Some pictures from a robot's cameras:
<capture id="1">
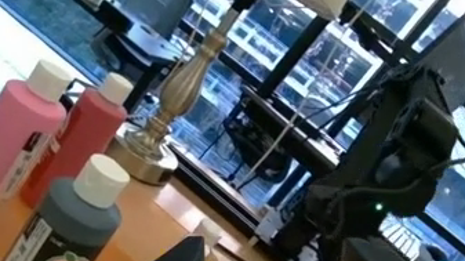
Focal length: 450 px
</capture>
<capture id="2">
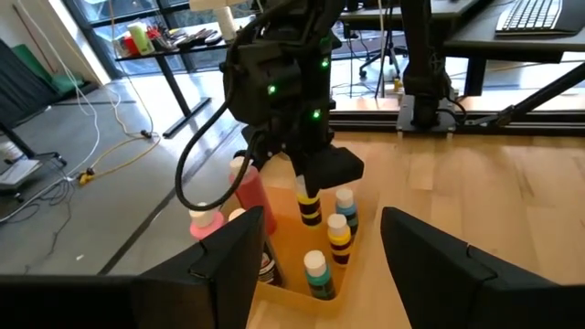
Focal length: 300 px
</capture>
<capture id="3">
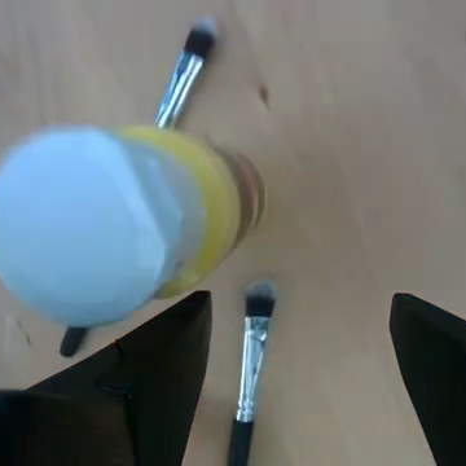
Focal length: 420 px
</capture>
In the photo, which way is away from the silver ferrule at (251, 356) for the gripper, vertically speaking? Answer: up
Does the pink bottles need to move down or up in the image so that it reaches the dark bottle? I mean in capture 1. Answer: down
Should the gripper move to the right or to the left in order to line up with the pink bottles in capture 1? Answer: left
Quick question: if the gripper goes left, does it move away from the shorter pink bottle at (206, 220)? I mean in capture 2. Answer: no
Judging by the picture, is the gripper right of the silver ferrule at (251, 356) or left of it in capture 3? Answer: right
